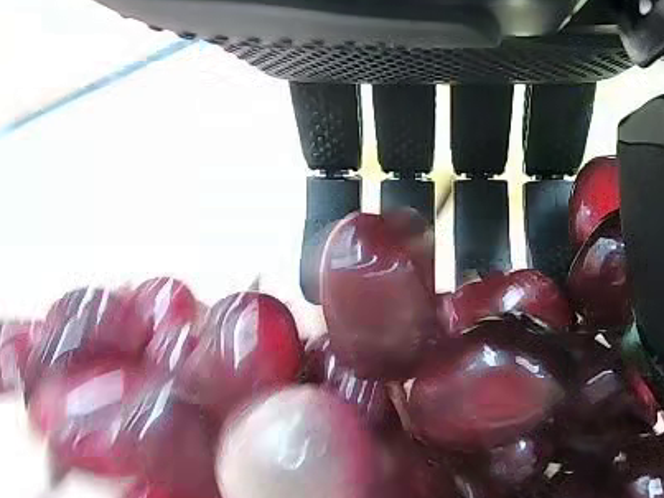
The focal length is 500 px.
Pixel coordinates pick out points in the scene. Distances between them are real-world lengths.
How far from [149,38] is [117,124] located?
0.236 feet

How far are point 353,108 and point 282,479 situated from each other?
81 mm

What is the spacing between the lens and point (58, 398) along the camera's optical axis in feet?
0.346

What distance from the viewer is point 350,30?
6.4cm

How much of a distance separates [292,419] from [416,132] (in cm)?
7.6

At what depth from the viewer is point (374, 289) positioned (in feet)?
0.278

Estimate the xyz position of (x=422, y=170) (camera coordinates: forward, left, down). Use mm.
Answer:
(135, -25, -22)

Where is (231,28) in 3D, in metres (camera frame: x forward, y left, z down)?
(0.069, 0.013, -0.029)

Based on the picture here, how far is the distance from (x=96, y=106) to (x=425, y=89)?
11.00 inches

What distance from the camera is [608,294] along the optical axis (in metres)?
0.088

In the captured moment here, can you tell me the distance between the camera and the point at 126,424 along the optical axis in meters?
0.098

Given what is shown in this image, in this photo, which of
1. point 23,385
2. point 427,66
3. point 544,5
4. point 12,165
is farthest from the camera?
point 12,165

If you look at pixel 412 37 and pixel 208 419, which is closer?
pixel 412 37

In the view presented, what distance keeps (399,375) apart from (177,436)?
0.039 metres

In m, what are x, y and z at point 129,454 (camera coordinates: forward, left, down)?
(0.096, 0.034, 0.035)

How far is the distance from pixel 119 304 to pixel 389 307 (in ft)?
0.199

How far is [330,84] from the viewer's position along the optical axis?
0.110 metres

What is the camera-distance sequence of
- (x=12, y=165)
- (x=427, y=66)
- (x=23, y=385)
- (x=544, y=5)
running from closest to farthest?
(x=544, y=5) → (x=427, y=66) → (x=23, y=385) → (x=12, y=165)

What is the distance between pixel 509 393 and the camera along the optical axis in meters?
0.082

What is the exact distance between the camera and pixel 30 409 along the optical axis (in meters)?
0.109

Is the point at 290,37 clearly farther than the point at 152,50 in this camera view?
No

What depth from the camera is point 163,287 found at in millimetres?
118

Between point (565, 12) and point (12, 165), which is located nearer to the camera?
point (565, 12)
